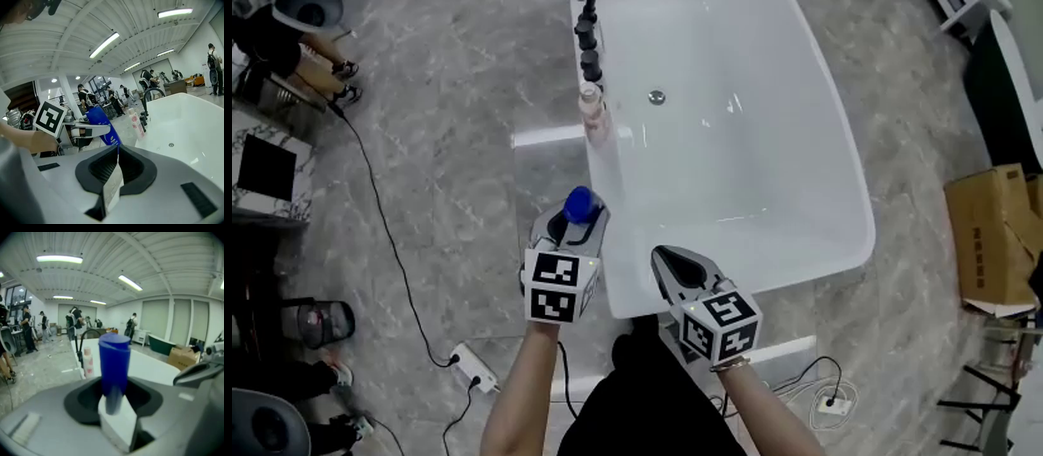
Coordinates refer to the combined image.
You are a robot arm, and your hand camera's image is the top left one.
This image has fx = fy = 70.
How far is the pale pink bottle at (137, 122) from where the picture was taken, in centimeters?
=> Depth: 35.6 cm.
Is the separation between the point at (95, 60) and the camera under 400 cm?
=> Yes
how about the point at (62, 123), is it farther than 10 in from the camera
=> No
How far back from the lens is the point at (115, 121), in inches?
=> 109.0 in or so.
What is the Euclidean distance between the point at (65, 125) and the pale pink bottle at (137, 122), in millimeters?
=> I'd say 333 mm.
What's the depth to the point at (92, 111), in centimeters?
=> About 20.1 cm from the camera.
